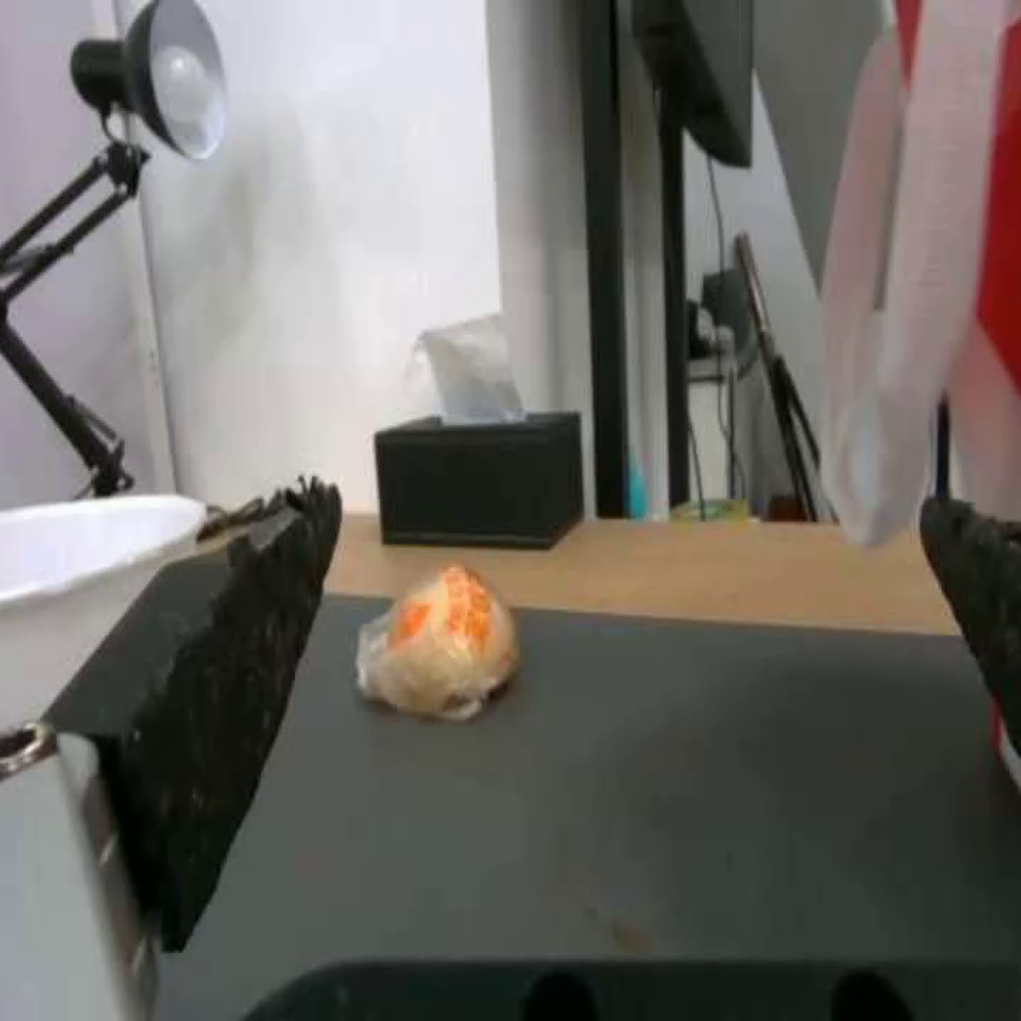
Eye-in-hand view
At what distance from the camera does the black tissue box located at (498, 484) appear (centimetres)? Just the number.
71.6

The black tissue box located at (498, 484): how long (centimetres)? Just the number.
22.4

